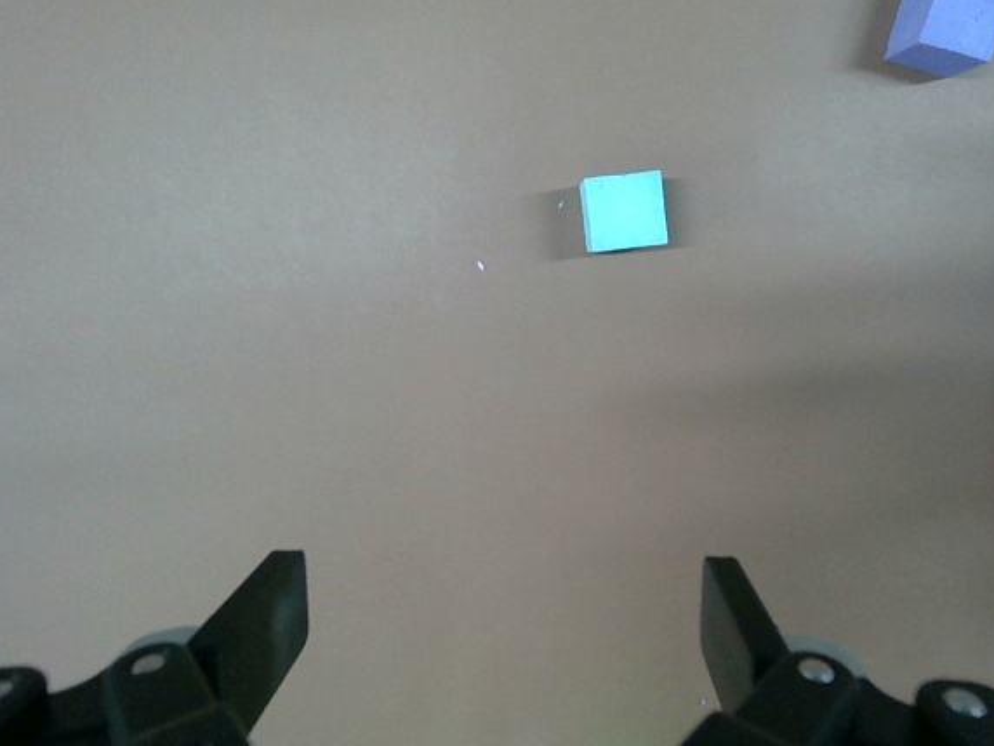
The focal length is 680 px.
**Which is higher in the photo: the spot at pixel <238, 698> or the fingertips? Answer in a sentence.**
The fingertips are higher in the photo.

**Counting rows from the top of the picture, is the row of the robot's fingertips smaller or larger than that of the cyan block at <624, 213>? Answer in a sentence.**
The row number is larger for the robot's fingertips.

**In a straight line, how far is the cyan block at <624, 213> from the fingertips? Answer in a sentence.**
The cyan block at <624, 213> is 413 mm away.

